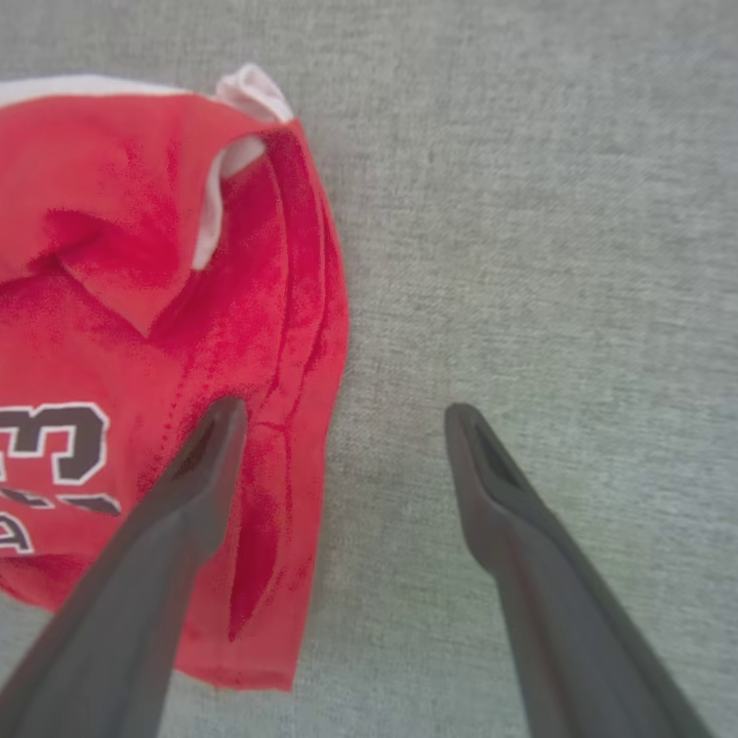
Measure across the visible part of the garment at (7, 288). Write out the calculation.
Actual size ≈ 12.9 cm
Opposite edges: (7, 83), (7, 590)
Size in pixels = 590 − 83 = 507 px
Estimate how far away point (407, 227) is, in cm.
11.1
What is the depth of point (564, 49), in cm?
10.4
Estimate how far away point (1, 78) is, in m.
0.13
